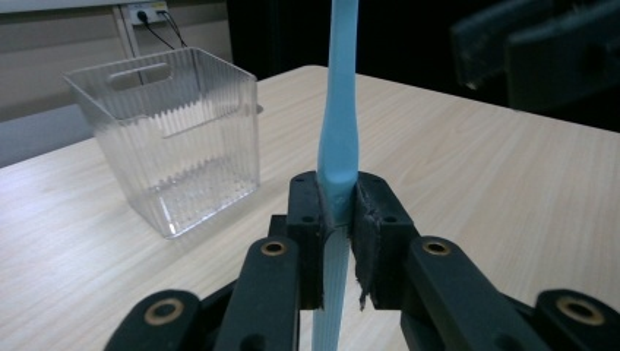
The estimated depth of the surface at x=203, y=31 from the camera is 1473 mm.
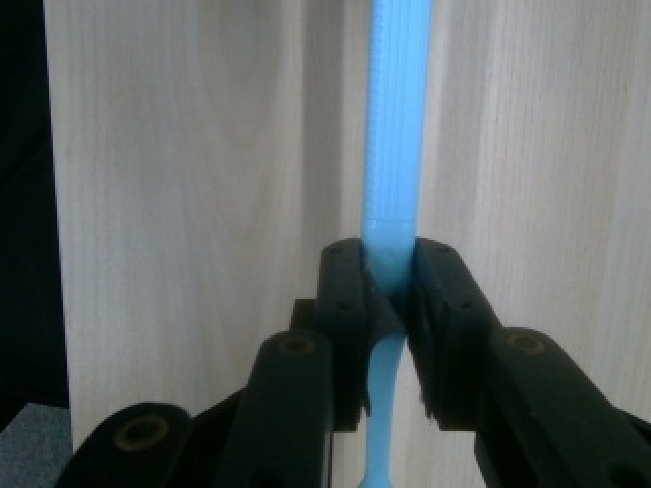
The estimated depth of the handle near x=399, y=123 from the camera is 79 mm.
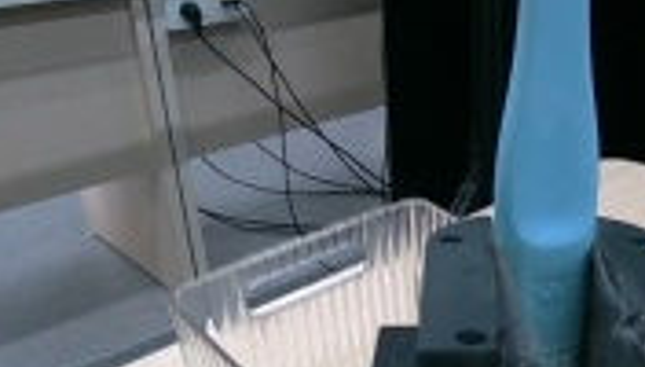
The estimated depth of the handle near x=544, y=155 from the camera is 85 mm.
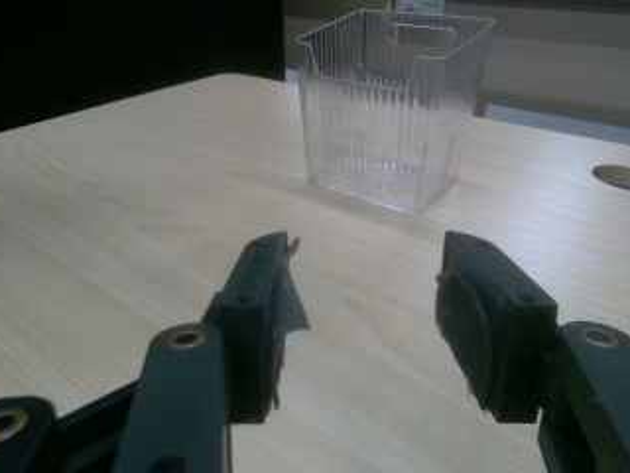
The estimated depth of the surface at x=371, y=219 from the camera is 294 mm.
